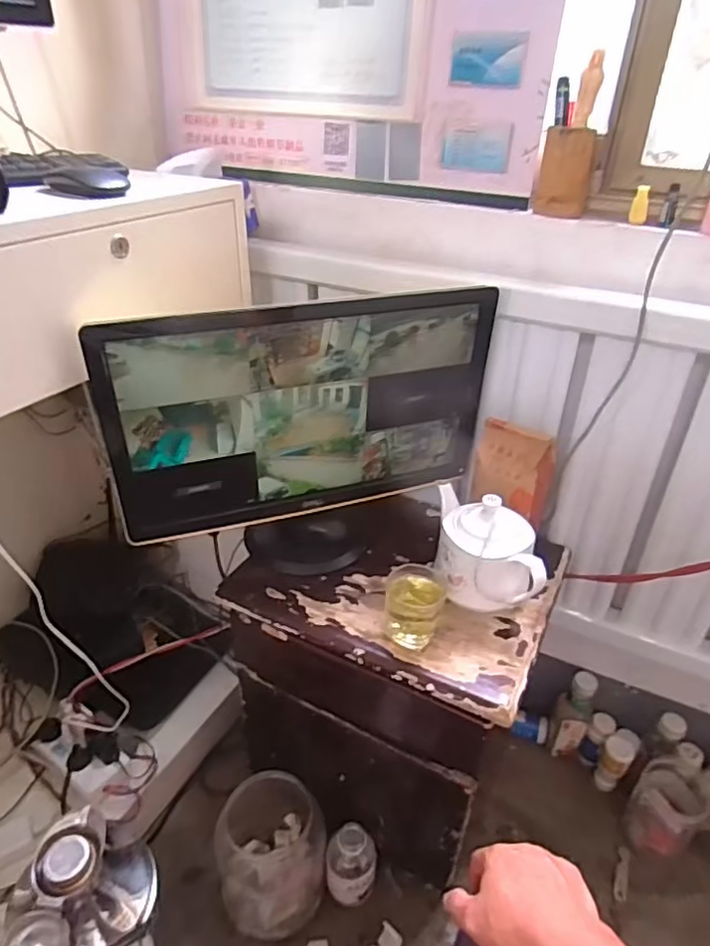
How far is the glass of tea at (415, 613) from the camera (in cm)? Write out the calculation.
Endpoints: (415, 564), (415, 652)
Real size ≈ 10.7 cm
Size in pixels = 652 - 564 = 88 px
Focal length ≈ 600 px
Depth = focal length × real size / size in pixels = 600 × 10.7 / 88 = 73.0 cm
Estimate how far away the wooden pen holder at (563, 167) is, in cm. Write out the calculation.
Endpoints: (575, 128), (555, 218)
Real size ≈ 11.7 cm
Size in pixels = √((575 - 555)² + (218 - 128)²) = 92 px
Depth = focal length × real size / size in pixels = 600 × 11.7 / 92 = 76.3 cm
